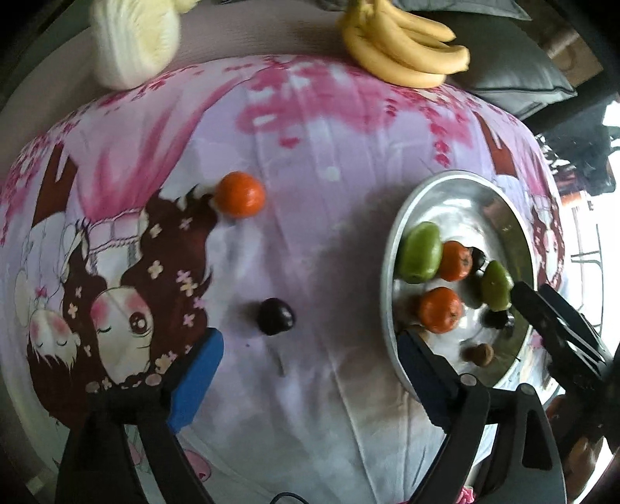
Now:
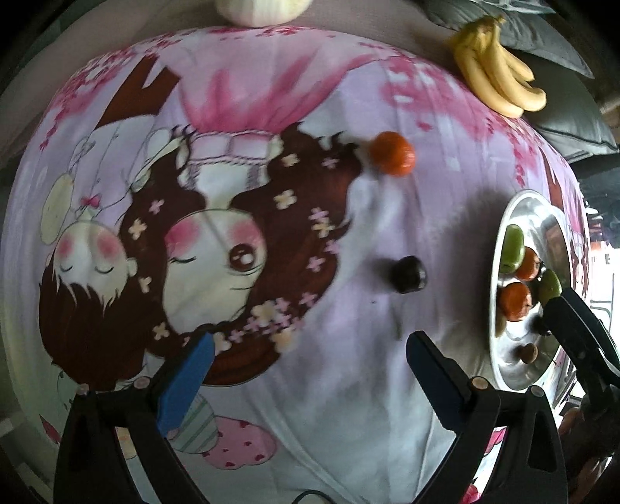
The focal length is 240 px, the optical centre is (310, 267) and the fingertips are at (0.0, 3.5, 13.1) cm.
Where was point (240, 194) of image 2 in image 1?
[125, 272]
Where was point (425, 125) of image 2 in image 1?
[291, 141]
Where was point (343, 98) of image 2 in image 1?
[198, 146]
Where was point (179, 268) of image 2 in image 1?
[104, 336]
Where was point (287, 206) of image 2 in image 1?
[157, 275]
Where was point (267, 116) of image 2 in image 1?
[136, 191]
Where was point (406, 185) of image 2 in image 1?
[266, 220]
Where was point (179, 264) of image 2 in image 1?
[103, 333]
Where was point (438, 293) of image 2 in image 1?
[319, 325]
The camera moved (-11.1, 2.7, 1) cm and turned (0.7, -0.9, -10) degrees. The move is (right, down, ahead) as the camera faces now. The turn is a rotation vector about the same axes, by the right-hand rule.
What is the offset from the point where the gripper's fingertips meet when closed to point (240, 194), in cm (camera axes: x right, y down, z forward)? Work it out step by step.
In image 1: (125, 272)
Lens distortion: too large to triangulate
Depth by eye ≈ 15.3 cm
Right of the camera ≈ -4.8 cm
Down from the camera ≈ -5.0 cm
From the fingertips = (right, down, depth) - fingertips = (-4.8, -5.0, 15.3) - (0.0, 3.5, 13.1) = (-4.8, -8.5, 2.2) cm
If I closed now, would that point be between the fingertips? no
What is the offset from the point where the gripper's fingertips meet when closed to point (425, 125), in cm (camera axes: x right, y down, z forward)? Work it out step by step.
In image 1: (291, 141)
Lens distortion: too large to triangulate
Depth by eye ≈ 19.4 cm
Right of the camera ≈ 11.9 cm
Down from the camera ≈ -14.7 cm
From the fingertips = (right, down, depth) - fingertips = (11.9, -14.7, 19.4) - (0.0, 3.5, 13.1) = (11.9, -18.2, 6.3) cm
If I closed now, would that point be between the fingertips? no
